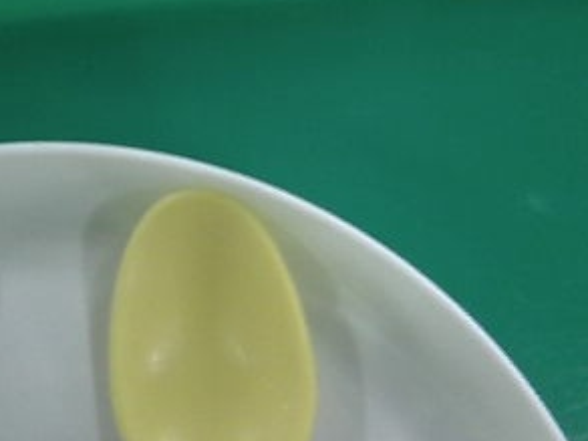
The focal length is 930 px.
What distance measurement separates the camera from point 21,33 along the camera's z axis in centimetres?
16.2

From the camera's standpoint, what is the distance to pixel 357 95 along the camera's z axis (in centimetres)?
17.6

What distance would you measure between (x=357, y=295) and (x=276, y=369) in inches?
0.75

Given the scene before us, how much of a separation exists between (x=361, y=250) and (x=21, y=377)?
6.1 cm

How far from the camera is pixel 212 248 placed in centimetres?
15.4

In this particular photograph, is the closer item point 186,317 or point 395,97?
point 186,317

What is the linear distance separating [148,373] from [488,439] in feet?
0.19

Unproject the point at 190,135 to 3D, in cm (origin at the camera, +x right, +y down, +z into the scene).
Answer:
(-1.9, -1.5, 16.9)

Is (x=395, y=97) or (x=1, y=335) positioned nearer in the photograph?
(x=1, y=335)

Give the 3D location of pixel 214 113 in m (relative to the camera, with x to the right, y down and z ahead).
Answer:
(-0.014, -0.020, 0.170)

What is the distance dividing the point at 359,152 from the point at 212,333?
4.6cm

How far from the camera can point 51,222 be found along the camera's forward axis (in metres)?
0.15

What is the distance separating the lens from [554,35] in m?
0.18

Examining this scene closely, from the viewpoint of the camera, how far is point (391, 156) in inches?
6.97

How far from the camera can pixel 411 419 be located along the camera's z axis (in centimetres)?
16.7

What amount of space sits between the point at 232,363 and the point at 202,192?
0.03 m

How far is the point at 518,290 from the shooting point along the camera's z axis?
0.595 ft

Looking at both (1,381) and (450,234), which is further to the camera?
(450,234)

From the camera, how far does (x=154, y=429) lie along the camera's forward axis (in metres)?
0.15

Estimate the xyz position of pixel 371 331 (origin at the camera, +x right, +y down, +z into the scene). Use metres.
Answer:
(0.013, 0.019, 0.164)
